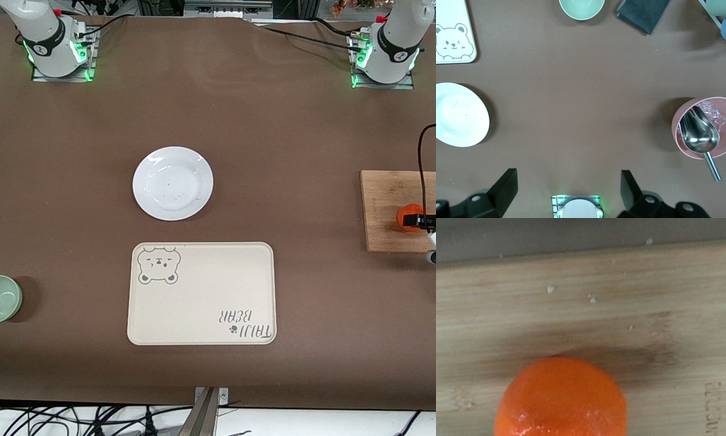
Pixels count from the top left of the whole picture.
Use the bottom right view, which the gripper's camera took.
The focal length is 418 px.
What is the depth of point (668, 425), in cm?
26.3
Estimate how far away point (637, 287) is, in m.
0.228
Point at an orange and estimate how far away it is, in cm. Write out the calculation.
Pixel: (562, 425)
Opposite edges: (494, 428), (626, 428)
Span in pixels = 626 − 494 = 132 px
Actual span ≈ 6.7 cm
Distance from the camera = focal length × actual span / span in pixels = 418 × 6.7 / 132 = 21.2 cm
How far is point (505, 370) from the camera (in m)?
0.246
